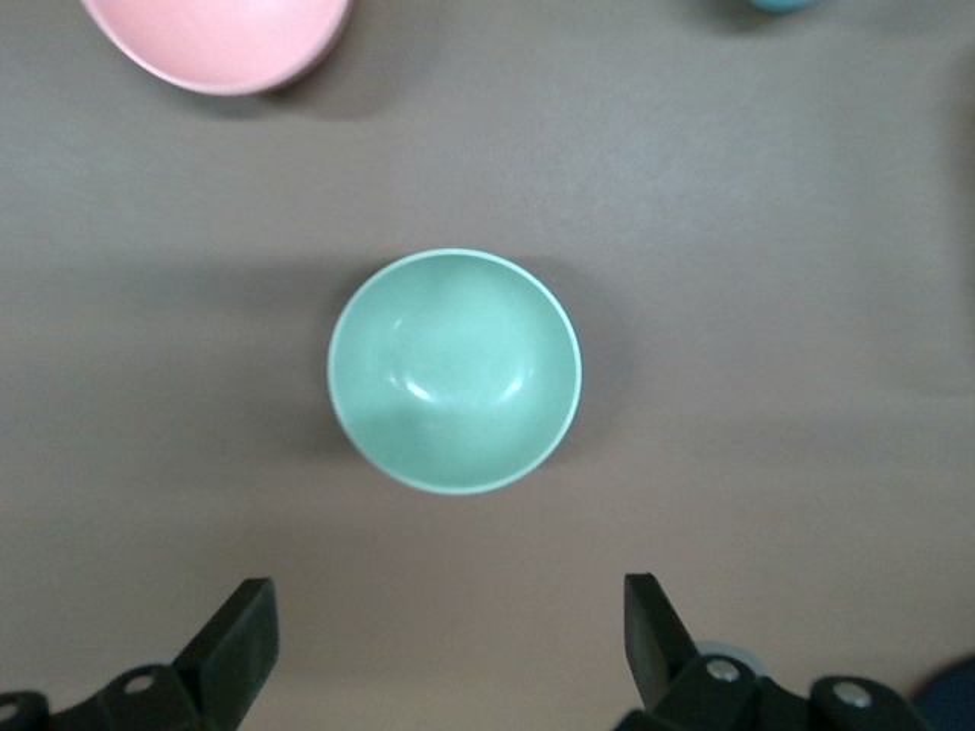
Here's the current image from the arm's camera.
the green bowl depth value = 35 cm
the green bowl real width = 14 cm
